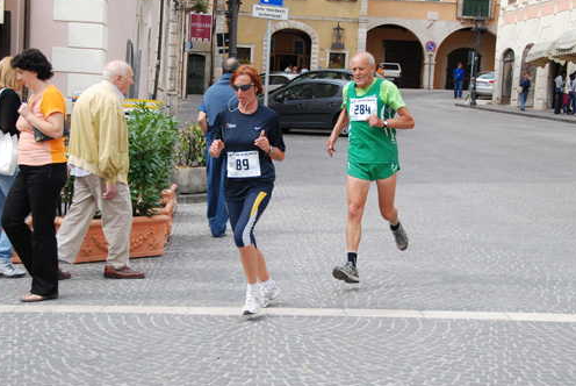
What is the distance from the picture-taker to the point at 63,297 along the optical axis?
6.20 meters

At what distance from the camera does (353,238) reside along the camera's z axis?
6.74 metres

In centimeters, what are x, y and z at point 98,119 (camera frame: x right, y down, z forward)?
(-142, -55, 654)

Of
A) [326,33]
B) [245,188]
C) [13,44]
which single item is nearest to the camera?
[245,188]

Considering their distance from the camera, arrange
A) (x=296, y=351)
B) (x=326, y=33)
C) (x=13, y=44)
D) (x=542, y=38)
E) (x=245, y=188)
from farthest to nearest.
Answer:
1. (x=326, y=33)
2. (x=542, y=38)
3. (x=13, y=44)
4. (x=245, y=188)
5. (x=296, y=351)

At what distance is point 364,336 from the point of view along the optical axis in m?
5.33

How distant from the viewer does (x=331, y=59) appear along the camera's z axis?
54.5m

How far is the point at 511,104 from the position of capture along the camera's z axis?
4492 centimetres

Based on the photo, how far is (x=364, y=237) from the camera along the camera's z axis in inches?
349

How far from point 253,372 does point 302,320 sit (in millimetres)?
1130

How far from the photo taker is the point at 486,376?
15.2 ft

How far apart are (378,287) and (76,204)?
2429 mm

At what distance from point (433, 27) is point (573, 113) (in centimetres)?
2441

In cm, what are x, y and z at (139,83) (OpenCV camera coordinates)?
(-352, -261, 2071)

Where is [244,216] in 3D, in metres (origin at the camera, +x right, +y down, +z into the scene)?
(-0.29, 0.16, 5.80)

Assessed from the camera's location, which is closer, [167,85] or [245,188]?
[245,188]

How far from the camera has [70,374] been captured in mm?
4525

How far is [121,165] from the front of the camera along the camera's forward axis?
6666 mm

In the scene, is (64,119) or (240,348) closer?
(240,348)

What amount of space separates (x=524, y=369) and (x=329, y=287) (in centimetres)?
209

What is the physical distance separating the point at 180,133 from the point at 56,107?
511cm

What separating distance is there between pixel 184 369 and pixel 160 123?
160 inches

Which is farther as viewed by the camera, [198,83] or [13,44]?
[198,83]
